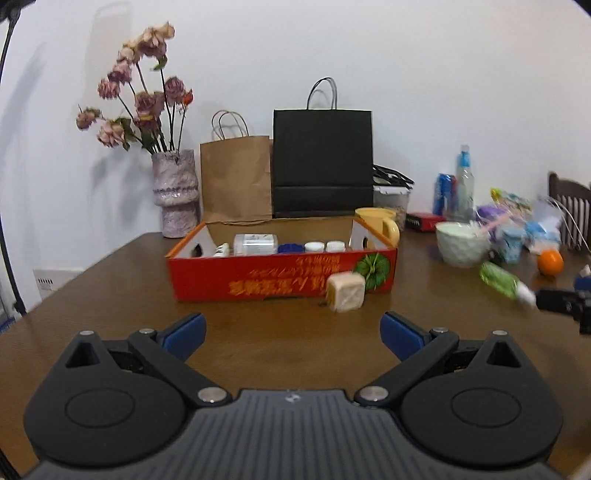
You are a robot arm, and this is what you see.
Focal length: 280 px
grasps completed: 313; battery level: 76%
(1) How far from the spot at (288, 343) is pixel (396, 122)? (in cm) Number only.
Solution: 71.9
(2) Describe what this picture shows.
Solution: A robot gripper with open jaws faces a brown table holding a red cardboard box of containers, paper bags, a vase of flowers and assorted items.
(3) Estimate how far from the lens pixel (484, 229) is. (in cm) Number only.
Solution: 47.0
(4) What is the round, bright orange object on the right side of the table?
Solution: an orange
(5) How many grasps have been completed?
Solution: 313 grasps have been completed.
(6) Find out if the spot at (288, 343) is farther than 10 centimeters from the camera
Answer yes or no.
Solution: Yes
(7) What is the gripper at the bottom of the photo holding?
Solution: nothing
